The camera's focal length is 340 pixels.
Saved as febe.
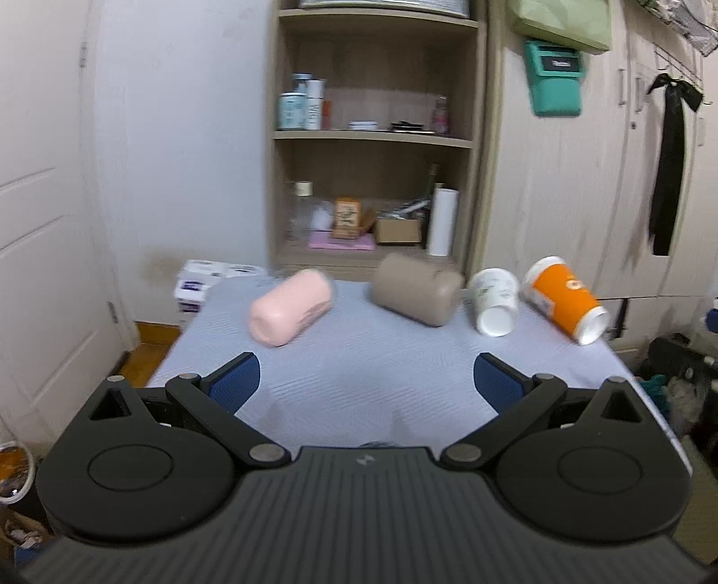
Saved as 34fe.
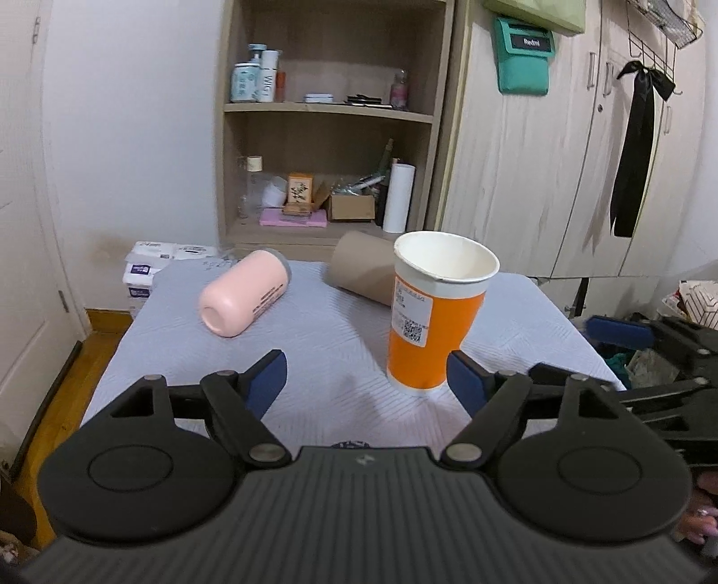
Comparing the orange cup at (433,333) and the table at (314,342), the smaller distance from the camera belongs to the orange cup.
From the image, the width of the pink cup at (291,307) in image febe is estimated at 2.3 in.
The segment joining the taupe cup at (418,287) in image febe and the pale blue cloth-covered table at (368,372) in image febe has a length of 5.0 in.
